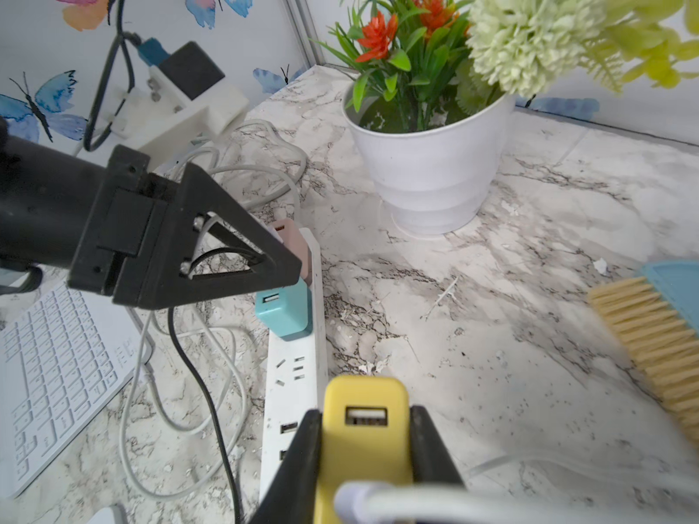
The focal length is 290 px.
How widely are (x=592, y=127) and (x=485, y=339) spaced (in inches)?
10.05

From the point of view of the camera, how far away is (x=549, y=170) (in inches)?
11.13

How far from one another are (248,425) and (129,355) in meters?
0.163

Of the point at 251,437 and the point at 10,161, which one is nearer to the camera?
the point at 10,161

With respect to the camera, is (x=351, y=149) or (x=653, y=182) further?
(x=351, y=149)

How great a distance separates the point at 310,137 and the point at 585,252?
372mm

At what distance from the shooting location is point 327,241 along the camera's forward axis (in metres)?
0.318

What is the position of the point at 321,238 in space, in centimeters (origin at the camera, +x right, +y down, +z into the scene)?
(-3.0, -2.4, 32.4)

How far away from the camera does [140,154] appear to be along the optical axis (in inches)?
5.66

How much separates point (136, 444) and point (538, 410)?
313mm

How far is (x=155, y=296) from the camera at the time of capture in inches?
5.39

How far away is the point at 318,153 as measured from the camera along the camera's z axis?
1.374ft

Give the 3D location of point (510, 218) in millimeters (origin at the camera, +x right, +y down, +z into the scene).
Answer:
(149, -38, 266)

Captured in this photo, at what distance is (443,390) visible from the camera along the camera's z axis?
20.5cm

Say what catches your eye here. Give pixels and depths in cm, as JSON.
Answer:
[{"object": "yellow charger", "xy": [362, 459], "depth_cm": 7.9}, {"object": "white power strip", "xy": [296, 371], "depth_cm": 21.9}, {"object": "desk", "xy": [526, 295], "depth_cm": 22.3}, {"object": "teal charger", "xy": [283, 312], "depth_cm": 20.4}]

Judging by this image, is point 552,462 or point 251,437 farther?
point 251,437

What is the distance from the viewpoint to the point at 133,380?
0.946 feet

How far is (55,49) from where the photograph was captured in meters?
0.435
